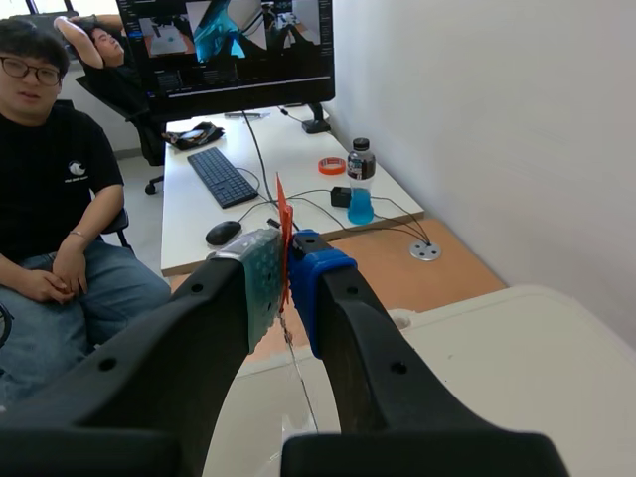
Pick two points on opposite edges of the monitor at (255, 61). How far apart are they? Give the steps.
Physical span ~ 59.9 cm
Endpoints: (135, 61), (333, 61)
Apparent span = 333 - 135 = 198 px
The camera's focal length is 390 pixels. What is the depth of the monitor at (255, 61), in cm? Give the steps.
Distance from the camera = focal length * physical span / apparent span = 390 * 59.9 / 198 = 118.0 cm
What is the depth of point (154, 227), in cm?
227.2
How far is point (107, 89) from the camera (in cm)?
223.4
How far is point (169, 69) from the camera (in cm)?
115.9
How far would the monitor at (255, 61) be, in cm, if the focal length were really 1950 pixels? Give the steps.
Distance from the camera = focal length * physical span / apparent span = 1950 * 59.9 / 198 = 589.9 cm
